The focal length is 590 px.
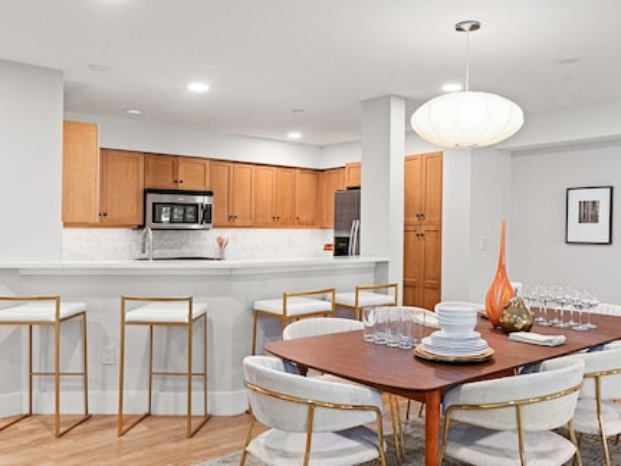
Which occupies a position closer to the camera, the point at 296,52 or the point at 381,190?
the point at 296,52

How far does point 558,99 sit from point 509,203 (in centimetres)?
150

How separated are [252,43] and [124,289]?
1.88m

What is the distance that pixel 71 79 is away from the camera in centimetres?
464

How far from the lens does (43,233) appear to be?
14.1 feet

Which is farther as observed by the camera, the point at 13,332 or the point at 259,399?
the point at 13,332

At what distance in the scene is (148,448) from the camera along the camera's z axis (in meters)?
3.53

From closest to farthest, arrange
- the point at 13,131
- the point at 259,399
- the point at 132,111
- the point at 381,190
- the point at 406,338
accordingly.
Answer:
the point at 259,399
the point at 406,338
the point at 13,131
the point at 381,190
the point at 132,111

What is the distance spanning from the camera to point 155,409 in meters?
4.15

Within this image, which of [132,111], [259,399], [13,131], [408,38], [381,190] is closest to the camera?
[259,399]

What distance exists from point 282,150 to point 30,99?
3768 millimetres

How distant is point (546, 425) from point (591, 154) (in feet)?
12.9

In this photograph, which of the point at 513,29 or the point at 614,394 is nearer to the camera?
the point at 614,394

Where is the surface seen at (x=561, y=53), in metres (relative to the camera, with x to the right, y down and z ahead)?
(1.58, -1.13, 3.55)

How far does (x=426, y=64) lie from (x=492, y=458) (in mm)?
2647

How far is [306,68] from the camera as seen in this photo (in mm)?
4135

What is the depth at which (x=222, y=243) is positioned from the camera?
7262mm

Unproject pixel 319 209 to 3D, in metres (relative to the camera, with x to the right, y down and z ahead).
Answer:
(0.14, -0.32, 8.02)

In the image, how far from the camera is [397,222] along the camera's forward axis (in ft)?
16.3

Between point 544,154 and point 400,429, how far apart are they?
11.7 feet

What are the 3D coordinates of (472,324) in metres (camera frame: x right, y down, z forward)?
(0.70, 0.39, 2.50)

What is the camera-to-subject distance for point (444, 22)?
3090 millimetres

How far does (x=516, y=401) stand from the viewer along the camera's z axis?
2.04 meters
